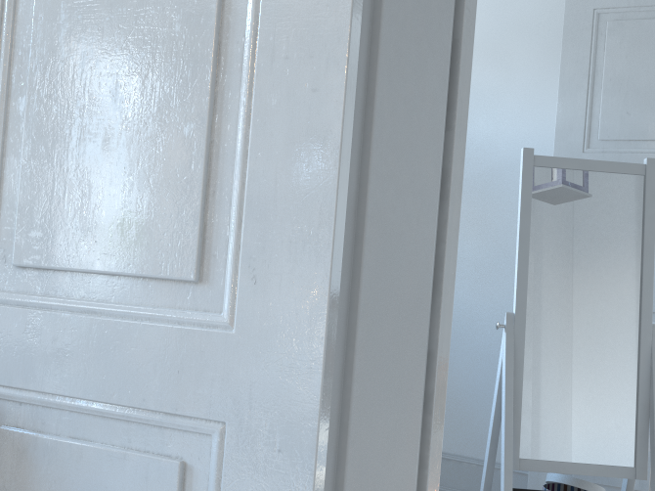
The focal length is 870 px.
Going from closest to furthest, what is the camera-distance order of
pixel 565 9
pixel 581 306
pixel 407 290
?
pixel 407 290, pixel 581 306, pixel 565 9

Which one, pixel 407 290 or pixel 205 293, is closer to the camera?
pixel 205 293

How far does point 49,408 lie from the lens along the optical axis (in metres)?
1.16

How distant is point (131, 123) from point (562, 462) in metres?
2.37

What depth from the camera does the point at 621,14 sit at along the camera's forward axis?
3818 mm

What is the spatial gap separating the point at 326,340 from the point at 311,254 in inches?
4.0

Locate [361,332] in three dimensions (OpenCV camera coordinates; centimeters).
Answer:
(4, 11, 109)

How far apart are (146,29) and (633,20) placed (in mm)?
3138

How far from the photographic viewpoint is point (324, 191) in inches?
40.4

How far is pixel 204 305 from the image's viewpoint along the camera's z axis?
108cm

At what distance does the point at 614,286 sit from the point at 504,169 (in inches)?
46.0

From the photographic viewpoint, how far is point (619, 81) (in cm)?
379

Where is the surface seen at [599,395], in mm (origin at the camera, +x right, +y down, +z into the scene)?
(952, 527, 3087)

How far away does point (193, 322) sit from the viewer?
108 cm

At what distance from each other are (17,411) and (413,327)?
0.57 m

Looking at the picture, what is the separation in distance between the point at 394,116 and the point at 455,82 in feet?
0.74

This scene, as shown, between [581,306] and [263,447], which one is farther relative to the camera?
[581,306]

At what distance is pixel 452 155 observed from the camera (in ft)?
4.31

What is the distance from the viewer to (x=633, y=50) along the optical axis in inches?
149

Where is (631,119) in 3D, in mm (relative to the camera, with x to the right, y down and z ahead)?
(1278, -529, 3762)

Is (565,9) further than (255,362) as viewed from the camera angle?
Yes

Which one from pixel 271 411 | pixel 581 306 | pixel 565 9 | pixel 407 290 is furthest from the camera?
pixel 565 9

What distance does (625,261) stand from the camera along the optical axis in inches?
124
